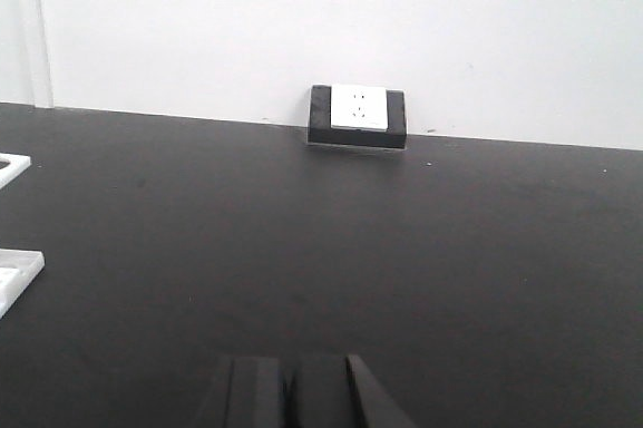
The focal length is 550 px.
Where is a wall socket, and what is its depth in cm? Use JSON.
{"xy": [359, 106], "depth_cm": 82.4}
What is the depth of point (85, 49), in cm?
86.8
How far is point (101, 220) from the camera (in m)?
0.532
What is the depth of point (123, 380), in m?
0.343
